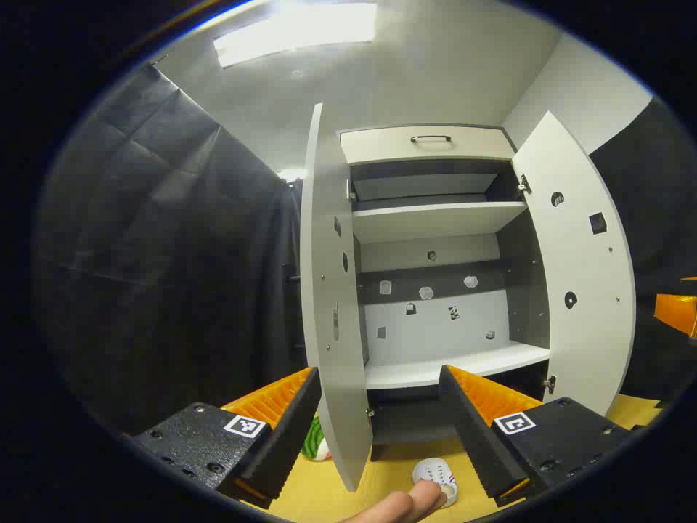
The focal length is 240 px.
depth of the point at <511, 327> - 0.614 metres.
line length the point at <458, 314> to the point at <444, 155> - 0.576 metres.
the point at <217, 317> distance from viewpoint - 0.655 metres.
